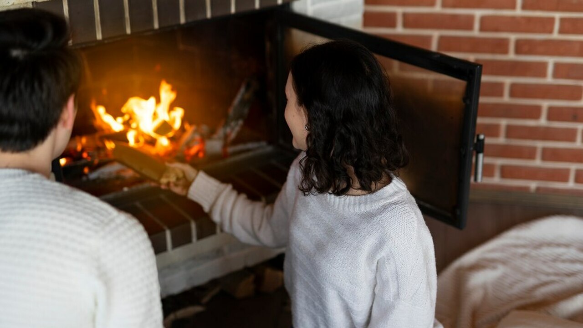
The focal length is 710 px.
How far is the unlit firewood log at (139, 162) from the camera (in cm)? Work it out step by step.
Opposite edges: (113, 148), (164, 173)
Real size ≈ 15.5 cm
Size in pixels = √((164 − 113)² + (173 − 148)²) = 57 px
Distance = focal length × real size / size in pixels = 710 × 15.5 / 57 = 193.1 cm
